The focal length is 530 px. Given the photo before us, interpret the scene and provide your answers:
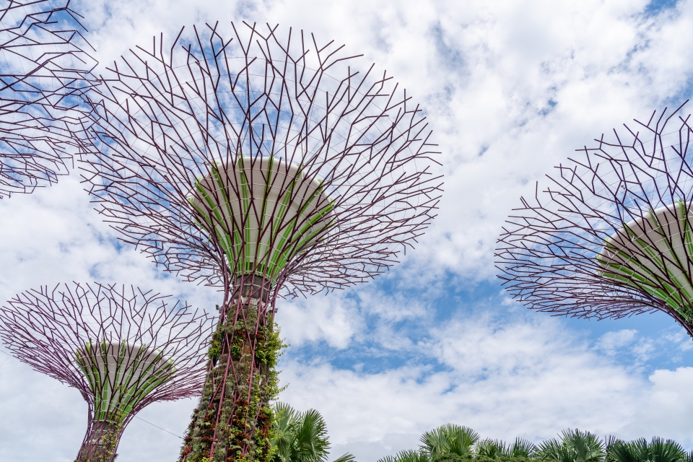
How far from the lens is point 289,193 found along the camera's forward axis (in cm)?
1420

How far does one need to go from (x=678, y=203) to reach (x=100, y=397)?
21.6m

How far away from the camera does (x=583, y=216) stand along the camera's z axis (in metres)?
15.4

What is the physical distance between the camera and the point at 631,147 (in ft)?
43.0

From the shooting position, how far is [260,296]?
43.1 feet

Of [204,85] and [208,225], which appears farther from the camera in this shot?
[208,225]

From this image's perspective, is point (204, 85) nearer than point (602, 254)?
Yes

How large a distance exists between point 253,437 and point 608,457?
9.88 metres

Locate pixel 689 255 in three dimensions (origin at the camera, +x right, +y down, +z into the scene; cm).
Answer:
(953, 67, 1470)

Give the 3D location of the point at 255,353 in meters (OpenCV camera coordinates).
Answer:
(-2.12, 2.84, 12.28)

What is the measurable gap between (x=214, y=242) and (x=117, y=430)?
12.1m

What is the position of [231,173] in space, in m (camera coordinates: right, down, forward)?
(-3.07, -1.53, 14.10)

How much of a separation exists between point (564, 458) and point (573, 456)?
26 centimetres

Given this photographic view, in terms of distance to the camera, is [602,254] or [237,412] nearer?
[237,412]

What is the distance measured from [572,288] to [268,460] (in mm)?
11725

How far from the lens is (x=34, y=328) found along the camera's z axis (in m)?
21.3

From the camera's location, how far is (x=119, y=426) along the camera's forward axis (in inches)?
839

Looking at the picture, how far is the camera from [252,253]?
44.7 ft

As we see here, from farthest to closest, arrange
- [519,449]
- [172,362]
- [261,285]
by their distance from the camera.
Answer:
1. [172,362]
2. [519,449]
3. [261,285]

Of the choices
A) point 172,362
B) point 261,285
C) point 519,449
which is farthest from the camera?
point 172,362

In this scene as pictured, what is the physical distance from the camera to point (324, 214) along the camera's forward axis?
14.8 m

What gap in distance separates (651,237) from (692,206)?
1325 millimetres

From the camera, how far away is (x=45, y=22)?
1042cm
